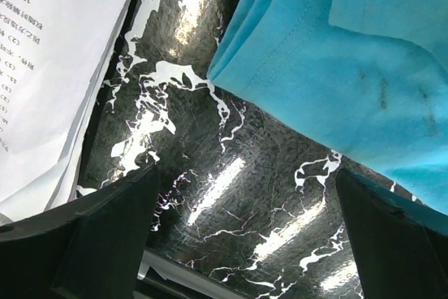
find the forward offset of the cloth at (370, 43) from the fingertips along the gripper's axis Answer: 2.6 cm
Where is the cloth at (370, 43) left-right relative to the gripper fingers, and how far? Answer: Right by 4.8 cm
